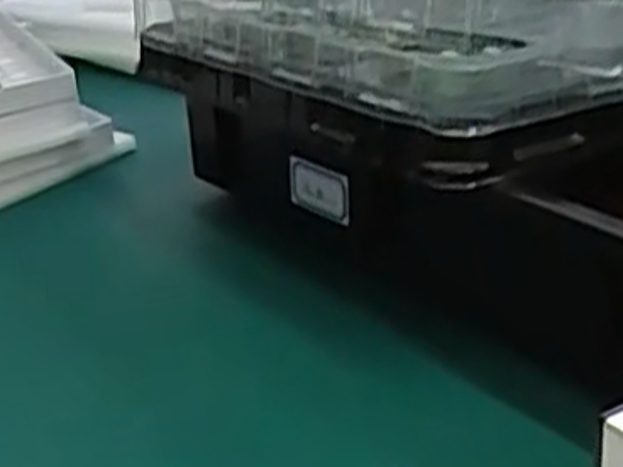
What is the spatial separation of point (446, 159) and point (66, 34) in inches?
30.76

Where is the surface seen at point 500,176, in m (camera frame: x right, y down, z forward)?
(0.083, -0.025, 0.488)

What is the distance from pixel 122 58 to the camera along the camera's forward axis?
1.124 meters

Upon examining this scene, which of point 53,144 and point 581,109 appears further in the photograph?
point 53,144

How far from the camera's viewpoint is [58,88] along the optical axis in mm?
828

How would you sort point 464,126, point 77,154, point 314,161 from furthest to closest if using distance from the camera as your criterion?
point 77,154, point 314,161, point 464,126

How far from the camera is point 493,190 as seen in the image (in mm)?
485

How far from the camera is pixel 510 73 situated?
49.4cm

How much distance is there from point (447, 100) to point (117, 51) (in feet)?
2.222

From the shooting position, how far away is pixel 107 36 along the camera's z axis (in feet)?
3.593

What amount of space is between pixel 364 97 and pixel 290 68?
0.065 meters

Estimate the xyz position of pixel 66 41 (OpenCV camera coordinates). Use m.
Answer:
(-0.271, -0.213, 1.165)

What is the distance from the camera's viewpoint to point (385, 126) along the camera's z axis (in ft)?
1.658

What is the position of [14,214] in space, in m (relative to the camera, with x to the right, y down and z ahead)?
(-0.226, -0.015, 0.790)

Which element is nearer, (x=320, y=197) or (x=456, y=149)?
(x=456, y=149)

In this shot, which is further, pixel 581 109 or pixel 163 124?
pixel 163 124

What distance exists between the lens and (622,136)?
0.532m

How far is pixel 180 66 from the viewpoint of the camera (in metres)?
0.686

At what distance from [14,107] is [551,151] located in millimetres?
444

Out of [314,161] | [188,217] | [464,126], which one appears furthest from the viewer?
[188,217]

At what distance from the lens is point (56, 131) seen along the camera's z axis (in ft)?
2.664

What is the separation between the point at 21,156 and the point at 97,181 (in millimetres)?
64

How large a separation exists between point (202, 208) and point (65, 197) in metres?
0.133
